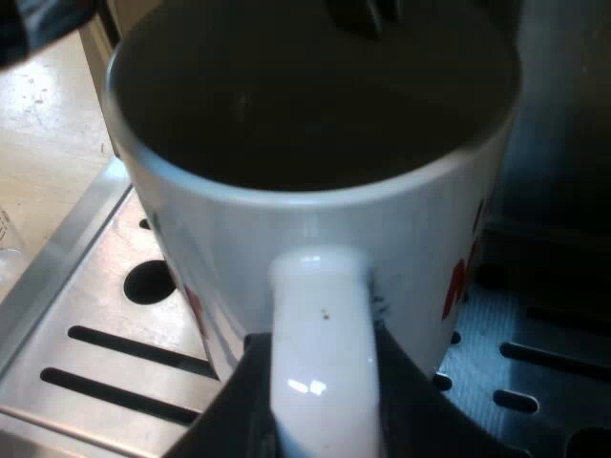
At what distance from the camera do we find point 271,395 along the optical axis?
0.088 metres

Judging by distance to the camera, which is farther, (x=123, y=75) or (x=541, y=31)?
(x=541, y=31)

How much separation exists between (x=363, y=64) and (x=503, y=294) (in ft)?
0.302

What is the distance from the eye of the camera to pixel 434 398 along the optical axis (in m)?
0.081

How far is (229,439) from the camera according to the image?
0.073 metres

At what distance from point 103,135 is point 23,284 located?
0.475 ft

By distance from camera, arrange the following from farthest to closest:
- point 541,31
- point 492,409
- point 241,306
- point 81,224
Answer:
point 81,224 → point 492,409 → point 541,31 → point 241,306

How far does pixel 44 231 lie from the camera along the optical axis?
0.289m

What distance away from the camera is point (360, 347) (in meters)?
0.092

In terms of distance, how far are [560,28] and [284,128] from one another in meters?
0.075

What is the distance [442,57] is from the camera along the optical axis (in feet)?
0.477

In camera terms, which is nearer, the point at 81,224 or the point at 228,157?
the point at 228,157

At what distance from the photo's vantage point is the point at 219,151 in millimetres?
157

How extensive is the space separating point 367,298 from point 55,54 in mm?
371

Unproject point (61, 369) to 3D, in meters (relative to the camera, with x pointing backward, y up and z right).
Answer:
(-0.186, -0.041, -0.080)

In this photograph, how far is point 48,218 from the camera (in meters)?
0.296

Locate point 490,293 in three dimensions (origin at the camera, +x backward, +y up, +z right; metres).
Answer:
(-0.197, -0.018, 0.059)

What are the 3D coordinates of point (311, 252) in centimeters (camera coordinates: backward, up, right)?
(-10.5, -0.2, 0.0)

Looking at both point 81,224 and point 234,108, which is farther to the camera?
point 81,224

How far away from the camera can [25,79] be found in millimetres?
380

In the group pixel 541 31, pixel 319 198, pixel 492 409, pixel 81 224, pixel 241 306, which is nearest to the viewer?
pixel 319 198

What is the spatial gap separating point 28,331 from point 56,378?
0.075 feet

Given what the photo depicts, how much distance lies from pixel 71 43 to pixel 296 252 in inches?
14.32
